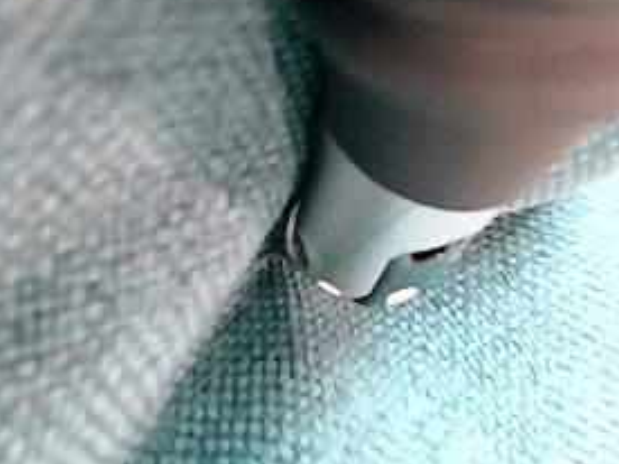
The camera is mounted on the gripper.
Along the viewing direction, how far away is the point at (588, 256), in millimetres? 109 millimetres
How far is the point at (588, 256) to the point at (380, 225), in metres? 0.041 metres
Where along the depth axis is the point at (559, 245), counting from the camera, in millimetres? 107 millimetres
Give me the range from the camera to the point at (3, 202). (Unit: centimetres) 6.9 centimetres
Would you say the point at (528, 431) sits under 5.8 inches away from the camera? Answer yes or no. Yes
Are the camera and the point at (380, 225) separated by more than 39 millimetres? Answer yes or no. Yes
